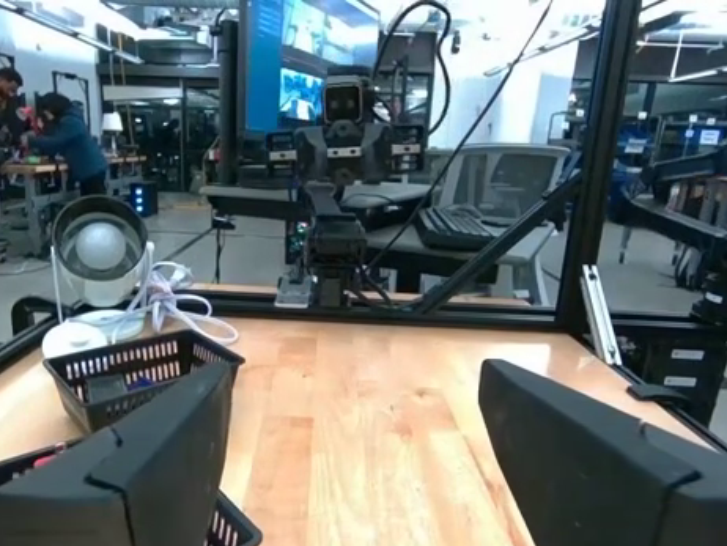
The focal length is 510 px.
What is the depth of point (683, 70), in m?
4.530
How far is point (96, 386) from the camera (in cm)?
49.7
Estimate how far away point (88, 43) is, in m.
4.932
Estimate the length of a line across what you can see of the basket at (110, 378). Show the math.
Real size ≈ 15.9 cm
Opposite edges: (61, 397), (238, 357)
Apparent size = √((238 - 61)² + (397 - 357)²) = 181 px
